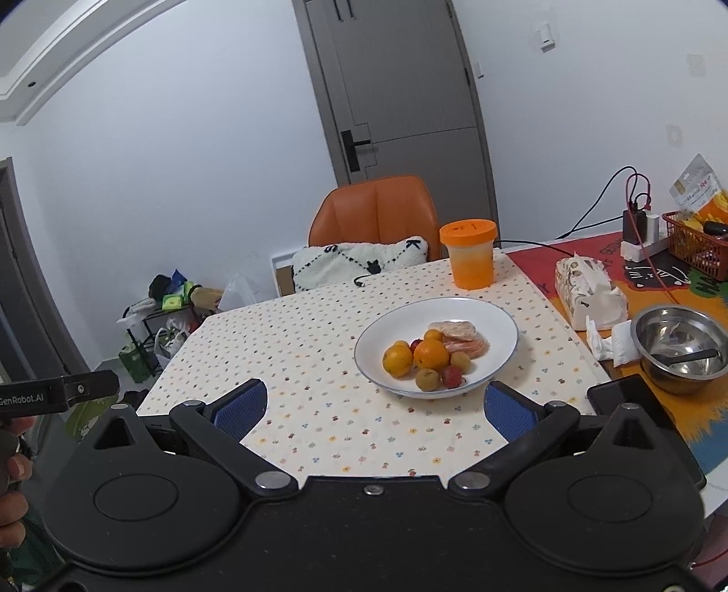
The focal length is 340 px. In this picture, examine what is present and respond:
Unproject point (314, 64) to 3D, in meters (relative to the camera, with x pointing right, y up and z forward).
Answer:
(-0.323, 1.279, 1.498)

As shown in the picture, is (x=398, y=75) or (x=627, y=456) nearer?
(x=627, y=456)

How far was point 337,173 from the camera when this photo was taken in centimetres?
176.9

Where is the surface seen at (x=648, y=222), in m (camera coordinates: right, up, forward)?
(0.556, 0.159, 0.508)

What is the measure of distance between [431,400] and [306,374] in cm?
19.1

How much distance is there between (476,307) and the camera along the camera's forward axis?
1.527ft

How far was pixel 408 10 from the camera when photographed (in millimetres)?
1373

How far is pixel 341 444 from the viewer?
34.1cm

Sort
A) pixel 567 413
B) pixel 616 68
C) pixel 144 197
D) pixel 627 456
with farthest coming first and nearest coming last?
1. pixel 144 197
2. pixel 616 68
3. pixel 567 413
4. pixel 627 456

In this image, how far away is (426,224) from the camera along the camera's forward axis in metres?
1.03

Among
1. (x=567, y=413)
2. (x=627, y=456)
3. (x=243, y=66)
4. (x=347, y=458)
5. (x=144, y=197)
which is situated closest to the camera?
(x=627, y=456)

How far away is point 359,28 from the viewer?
4.653 ft

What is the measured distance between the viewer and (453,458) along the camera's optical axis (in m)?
0.29

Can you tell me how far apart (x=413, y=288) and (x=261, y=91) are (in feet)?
5.26

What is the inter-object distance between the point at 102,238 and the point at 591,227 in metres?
2.78

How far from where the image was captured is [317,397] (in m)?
0.42

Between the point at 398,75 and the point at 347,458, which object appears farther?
the point at 398,75

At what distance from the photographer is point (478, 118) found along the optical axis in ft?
5.46

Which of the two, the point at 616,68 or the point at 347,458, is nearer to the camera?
the point at 347,458

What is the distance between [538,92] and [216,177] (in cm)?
170.5

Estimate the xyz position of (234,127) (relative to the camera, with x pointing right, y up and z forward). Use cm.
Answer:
(-78.2, 97.6, 161.9)

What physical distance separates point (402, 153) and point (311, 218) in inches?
24.69

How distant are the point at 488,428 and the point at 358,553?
31.2 centimetres
